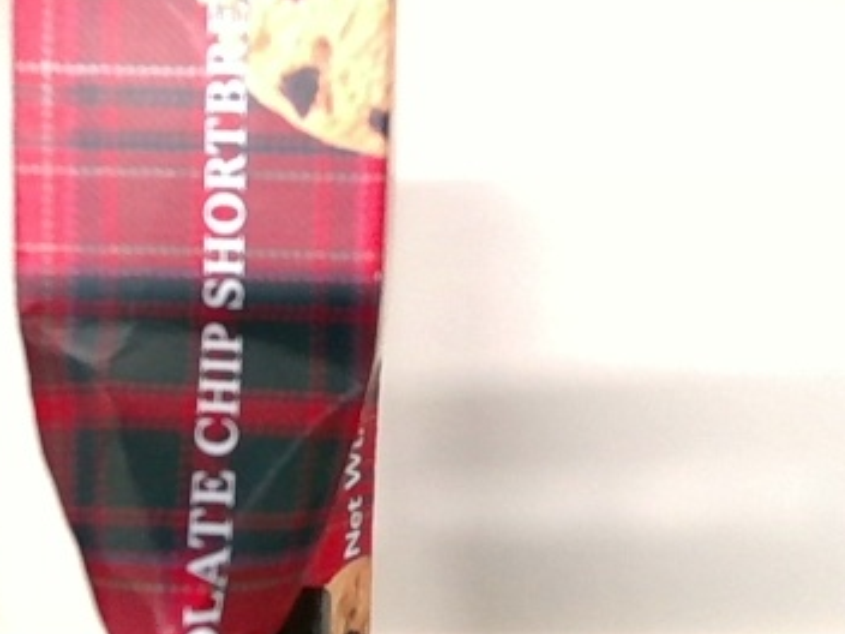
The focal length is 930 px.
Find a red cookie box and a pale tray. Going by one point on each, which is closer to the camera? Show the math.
Red cookie box: pixel (190, 222), depth: about 8.4 cm
Pale tray: pixel (694, 265), depth: about 29.3 cm
Compare the depths: 8.4 < 29.3
Closer: red cookie box
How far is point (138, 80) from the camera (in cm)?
8.4
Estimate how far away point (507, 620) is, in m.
0.308
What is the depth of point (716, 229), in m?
0.291
